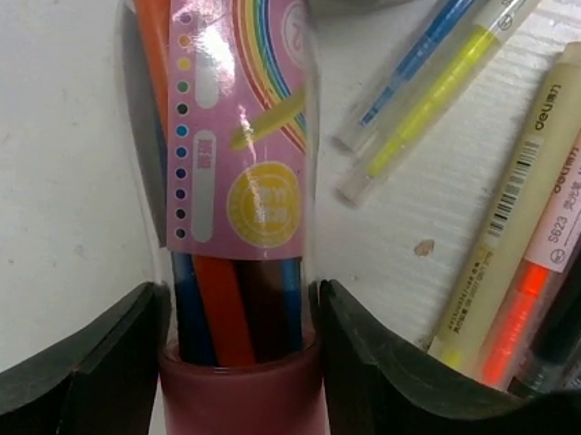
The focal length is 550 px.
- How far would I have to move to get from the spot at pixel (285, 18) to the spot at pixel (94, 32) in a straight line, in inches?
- 3.1 in
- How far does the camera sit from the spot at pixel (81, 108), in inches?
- 6.5 in
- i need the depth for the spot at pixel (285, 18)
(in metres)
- 0.115 m
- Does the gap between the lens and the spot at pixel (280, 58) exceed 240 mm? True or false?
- False
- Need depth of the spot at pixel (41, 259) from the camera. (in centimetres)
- 17.4 cm
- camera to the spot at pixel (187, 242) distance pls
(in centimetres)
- 11.7 cm
